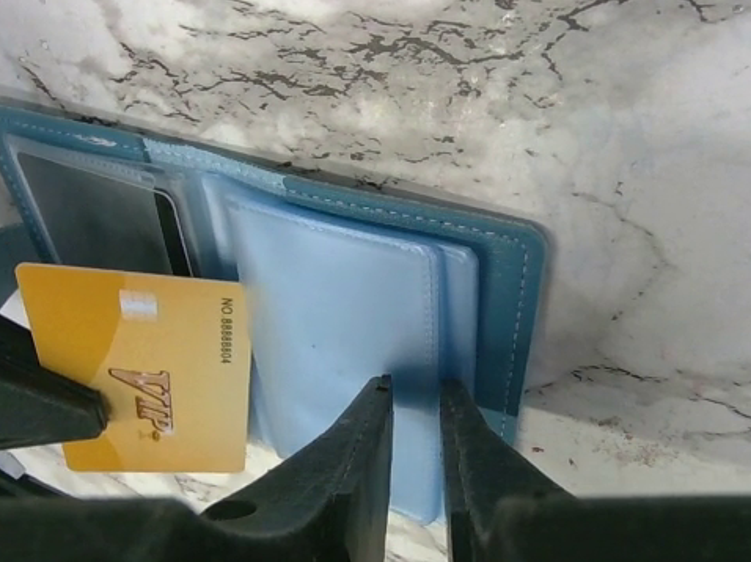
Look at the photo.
| the yellow-gold credit card from gripper fingertips | 7.3 cm. |
